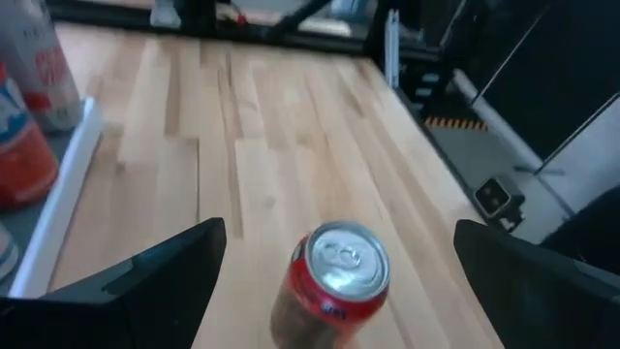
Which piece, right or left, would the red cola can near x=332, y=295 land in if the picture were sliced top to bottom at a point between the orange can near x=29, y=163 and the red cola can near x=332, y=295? Right
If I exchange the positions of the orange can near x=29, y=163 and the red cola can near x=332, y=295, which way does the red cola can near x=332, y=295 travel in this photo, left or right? Left
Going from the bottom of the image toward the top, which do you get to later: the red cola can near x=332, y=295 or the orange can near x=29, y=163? The orange can
